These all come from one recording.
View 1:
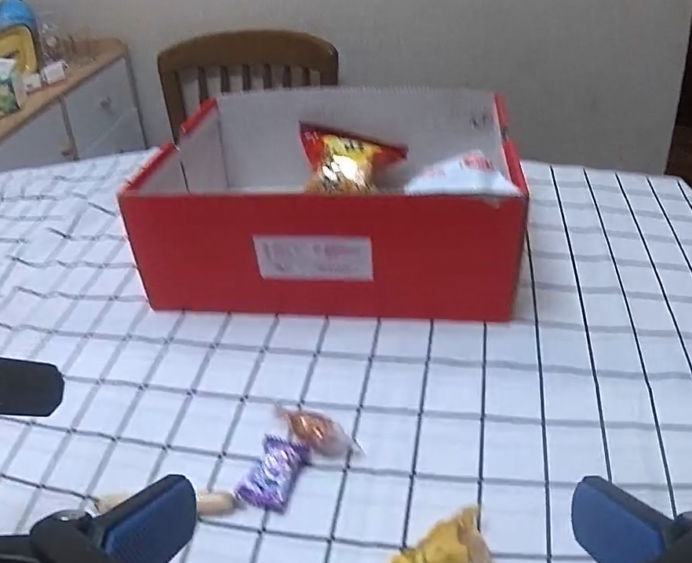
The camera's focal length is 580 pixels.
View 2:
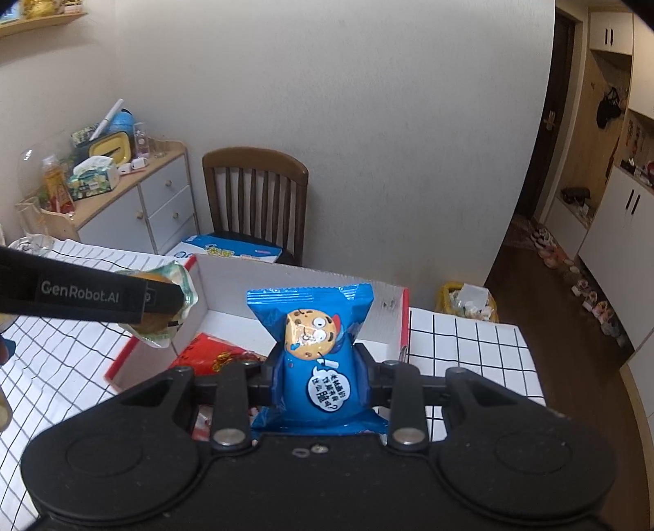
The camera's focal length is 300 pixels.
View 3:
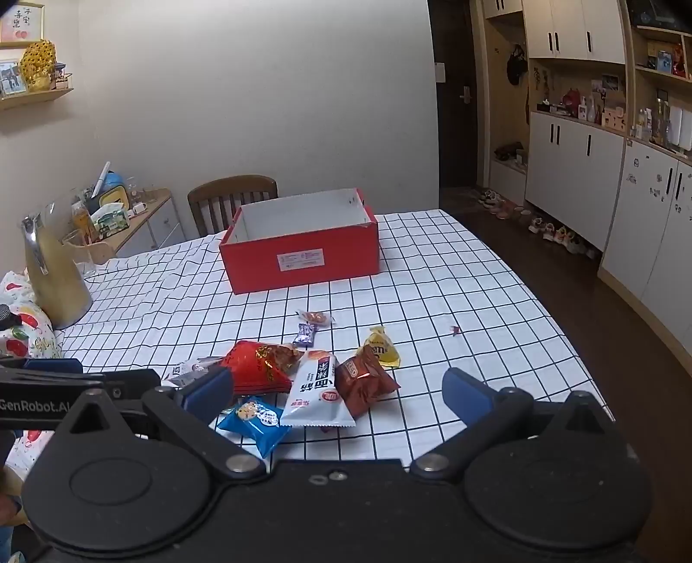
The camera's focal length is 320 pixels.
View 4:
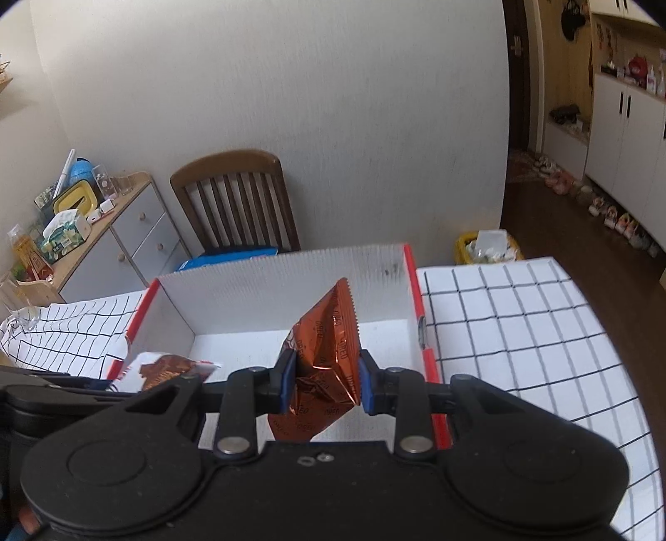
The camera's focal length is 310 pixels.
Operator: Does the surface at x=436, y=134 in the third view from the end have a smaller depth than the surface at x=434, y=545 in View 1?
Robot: No.
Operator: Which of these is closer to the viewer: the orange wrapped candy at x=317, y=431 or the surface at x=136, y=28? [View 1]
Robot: orange wrapped candy at x=317, y=431
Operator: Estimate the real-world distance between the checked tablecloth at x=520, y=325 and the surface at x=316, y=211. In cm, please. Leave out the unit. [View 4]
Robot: 88.0
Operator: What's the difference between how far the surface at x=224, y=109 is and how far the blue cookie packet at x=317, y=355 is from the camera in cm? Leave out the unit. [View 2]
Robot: 78.7
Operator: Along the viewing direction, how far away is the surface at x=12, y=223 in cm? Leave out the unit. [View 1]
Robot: 60.6
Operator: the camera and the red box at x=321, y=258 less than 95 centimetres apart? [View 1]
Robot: Yes.
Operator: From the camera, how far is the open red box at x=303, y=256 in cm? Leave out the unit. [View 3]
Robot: 55.3
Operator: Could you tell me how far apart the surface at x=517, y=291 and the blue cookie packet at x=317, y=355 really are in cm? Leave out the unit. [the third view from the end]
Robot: 200.2
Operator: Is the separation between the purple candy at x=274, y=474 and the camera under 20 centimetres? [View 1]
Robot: No.
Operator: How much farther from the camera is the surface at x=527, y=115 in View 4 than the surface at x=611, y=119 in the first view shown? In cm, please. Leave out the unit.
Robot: 80.2
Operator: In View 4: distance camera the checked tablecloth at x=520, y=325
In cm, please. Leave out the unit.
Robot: 30.1
